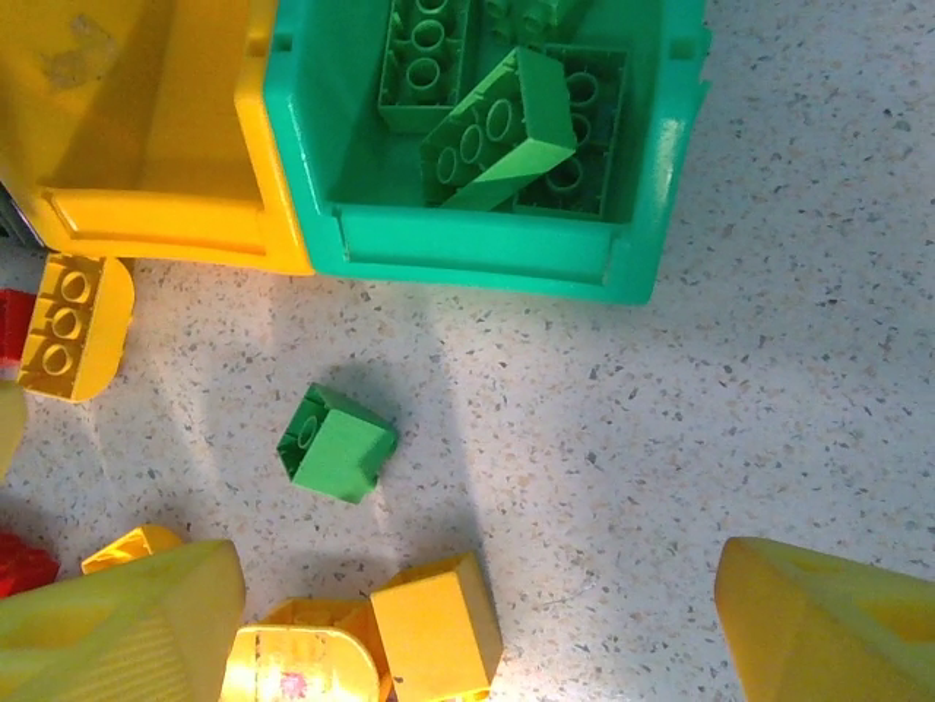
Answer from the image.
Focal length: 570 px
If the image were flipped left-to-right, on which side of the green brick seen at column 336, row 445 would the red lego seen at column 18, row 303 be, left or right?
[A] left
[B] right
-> B
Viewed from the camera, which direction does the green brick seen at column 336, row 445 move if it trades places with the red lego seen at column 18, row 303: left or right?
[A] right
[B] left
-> B
